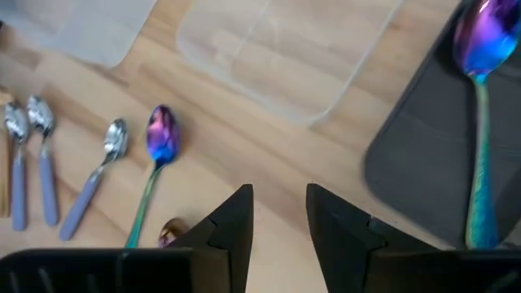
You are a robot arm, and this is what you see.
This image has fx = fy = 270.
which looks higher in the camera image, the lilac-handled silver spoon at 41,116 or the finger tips the lilac-handled silver spoon at 41,116
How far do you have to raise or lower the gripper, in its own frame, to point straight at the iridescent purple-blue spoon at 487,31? 6.7 cm up
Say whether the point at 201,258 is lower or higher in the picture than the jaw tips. lower
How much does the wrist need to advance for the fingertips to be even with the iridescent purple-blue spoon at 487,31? ~11.3 cm
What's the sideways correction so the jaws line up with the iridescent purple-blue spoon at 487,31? 15.5 cm right
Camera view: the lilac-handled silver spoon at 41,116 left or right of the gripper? left
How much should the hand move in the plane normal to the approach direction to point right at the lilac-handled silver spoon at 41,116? 28.5 cm left / 2.5 cm down
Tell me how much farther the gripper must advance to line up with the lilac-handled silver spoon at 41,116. ~22.6 cm
